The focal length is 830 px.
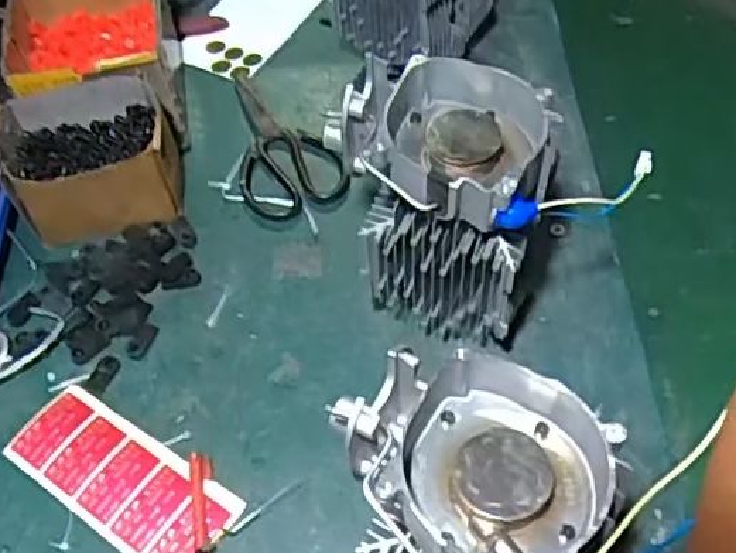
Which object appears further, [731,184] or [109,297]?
[731,184]

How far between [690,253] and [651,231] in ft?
0.27

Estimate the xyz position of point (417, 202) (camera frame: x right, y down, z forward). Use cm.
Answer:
(3.3, -4.8, 55.0)

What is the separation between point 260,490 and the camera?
2.077 feet

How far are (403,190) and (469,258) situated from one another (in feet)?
0.23

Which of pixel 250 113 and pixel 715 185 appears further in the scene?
pixel 715 185

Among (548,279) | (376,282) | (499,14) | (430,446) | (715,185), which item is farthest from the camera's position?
(715,185)

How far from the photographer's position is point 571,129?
0.78 m

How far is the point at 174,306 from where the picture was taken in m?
0.73

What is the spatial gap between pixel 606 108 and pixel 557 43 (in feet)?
3.21

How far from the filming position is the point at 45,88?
765 mm

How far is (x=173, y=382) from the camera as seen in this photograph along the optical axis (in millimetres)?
696

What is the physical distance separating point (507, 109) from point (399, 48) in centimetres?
22.8

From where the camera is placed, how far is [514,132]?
1.965 ft

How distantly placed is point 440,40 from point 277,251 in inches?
10.04

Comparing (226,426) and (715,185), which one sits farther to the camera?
(715,185)

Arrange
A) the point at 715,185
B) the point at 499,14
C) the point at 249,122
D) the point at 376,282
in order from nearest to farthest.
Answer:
the point at 376,282, the point at 249,122, the point at 499,14, the point at 715,185

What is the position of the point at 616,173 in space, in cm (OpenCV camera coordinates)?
(54.2, -22.5, 181.8)

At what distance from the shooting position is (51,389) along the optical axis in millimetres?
693

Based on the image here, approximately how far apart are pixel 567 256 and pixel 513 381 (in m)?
0.31

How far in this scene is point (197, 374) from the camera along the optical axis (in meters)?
0.70

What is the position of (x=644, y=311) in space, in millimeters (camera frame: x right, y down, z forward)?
(512, 66, 1532)

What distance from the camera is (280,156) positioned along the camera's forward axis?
82.5 centimetres
